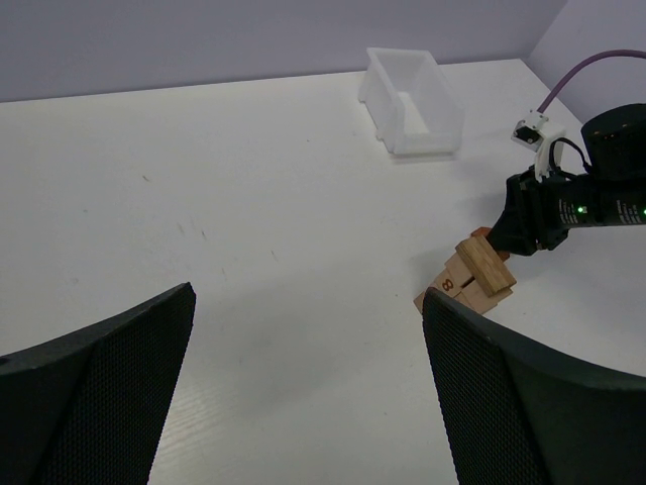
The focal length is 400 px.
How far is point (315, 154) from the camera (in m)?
0.590
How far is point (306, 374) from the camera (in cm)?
42.4
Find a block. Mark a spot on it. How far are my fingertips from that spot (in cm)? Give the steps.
Where the fingertips would meet: pixel (305, 292), depth ~ 14.9 cm
Block: pixel (490, 272), depth ~ 38.1 cm
Ahead = object depth - fingertip depth = 38.1 - 14.9 = 23.2 cm
Right of the fingertips ~ 16.9 cm
Down from the fingertips ~ 0.9 cm
Distance = sqrt(ahead**2 + right**2 + down**2) = sqrt(23.2**2 + 16.9**2 + 0.9**2) = 28.7 cm
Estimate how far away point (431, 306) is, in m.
0.133
